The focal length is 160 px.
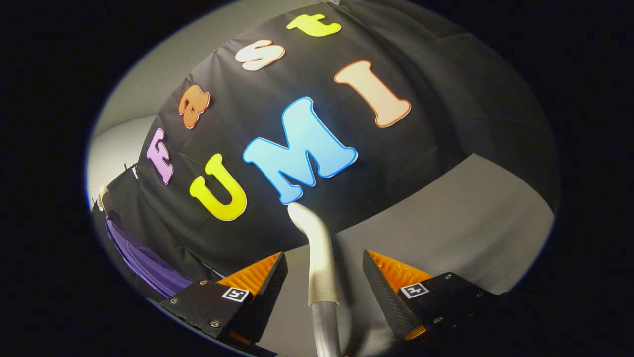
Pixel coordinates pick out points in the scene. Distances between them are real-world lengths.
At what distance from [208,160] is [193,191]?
22.2 cm

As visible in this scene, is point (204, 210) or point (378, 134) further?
point (204, 210)

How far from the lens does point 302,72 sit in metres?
0.42

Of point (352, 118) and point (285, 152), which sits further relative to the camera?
point (285, 152)

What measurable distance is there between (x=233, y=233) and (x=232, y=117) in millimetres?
606

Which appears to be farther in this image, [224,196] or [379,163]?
[224,196]

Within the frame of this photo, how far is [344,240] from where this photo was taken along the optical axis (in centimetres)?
26.7

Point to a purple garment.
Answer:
(143, 265)

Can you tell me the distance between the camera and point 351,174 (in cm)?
54.7

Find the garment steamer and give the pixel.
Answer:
(321,257)

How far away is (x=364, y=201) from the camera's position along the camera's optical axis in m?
0.58

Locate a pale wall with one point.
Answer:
(148, 84)

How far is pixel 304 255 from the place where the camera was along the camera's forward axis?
1.010ft

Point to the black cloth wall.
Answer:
(446, 99)

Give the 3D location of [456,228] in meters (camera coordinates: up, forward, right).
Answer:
(-0.061, 0.140, 0.164)

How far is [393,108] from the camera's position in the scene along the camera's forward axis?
0.45m

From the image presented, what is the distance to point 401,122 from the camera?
0.46 m

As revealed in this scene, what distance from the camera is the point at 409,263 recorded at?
151 mm

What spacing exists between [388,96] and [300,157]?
15.17 inches

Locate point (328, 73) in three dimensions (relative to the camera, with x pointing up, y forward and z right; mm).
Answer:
(421, 416, 19)

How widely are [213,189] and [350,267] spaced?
0.68 meters

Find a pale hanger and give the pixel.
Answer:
[102,196]
